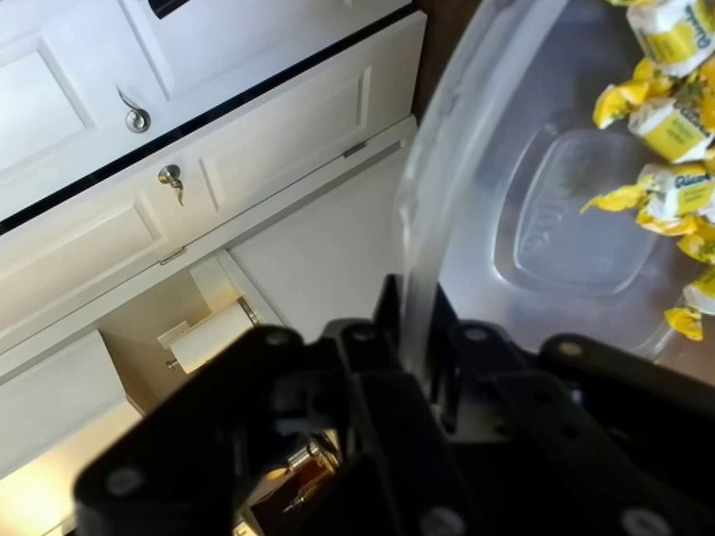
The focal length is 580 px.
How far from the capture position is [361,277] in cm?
169.1

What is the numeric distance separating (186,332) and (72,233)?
1.670 feet

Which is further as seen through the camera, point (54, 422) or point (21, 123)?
point (54, 422)

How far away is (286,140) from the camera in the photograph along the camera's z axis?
1.614 metres

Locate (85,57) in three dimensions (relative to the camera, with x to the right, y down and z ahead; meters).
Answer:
(-0.570, -0.442, 1.155)

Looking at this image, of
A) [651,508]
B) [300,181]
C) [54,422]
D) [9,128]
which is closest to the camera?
[651,508]

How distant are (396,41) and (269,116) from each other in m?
0.427

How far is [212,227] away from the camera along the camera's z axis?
5.434 ft

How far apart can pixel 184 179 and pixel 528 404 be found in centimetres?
147.8

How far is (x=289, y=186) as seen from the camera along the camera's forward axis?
1.756 m

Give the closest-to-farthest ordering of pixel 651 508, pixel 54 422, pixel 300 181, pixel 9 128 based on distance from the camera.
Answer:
pixel 651 508, pixel 9 128, pixel 54 422, pixel 300 181

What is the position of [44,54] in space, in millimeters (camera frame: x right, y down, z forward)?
(-628, -430, 1099)

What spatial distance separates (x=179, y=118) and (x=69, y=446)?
906mm

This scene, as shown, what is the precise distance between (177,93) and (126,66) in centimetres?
14.2

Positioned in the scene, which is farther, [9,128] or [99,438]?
[99,438]

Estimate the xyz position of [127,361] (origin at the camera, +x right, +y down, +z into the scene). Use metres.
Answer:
(-0.709, 0.289, 1.716)

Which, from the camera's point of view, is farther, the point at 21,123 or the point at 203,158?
the point at 203,158

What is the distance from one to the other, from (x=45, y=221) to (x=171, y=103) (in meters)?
0.409

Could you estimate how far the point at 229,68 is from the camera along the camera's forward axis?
1.378 m

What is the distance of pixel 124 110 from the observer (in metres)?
1.275

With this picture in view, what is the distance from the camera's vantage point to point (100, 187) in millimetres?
1327

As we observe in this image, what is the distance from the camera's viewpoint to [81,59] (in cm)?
115.2

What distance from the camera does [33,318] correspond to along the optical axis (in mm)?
1462
